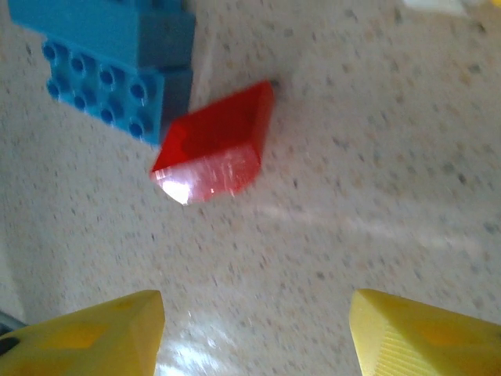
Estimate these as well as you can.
The red slope brick at (215, 149) is approximately 4.8 centimeters in width.
